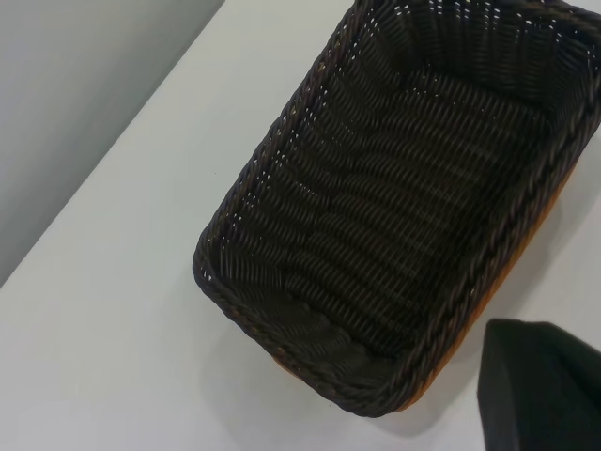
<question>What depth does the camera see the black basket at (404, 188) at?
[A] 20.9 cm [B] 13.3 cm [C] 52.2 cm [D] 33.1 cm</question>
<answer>C</answer>
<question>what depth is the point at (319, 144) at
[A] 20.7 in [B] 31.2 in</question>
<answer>A</answer>
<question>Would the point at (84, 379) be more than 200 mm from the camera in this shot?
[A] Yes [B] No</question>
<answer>A</answer>
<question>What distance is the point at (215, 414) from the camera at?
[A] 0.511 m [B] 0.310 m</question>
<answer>A</answer>
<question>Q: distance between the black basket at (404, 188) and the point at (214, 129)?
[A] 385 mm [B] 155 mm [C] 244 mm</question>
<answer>C</answer>
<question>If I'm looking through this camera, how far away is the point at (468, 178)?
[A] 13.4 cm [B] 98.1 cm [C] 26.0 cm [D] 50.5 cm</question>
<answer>D</answer>
